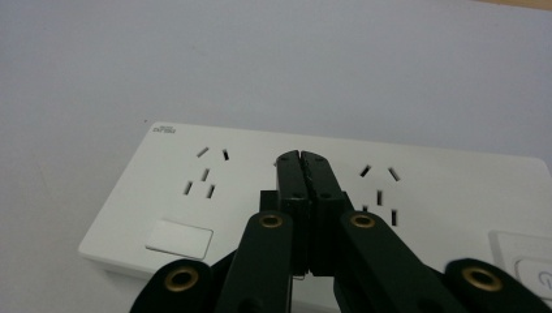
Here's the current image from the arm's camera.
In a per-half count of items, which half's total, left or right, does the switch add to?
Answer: left
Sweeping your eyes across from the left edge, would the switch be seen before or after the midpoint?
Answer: before
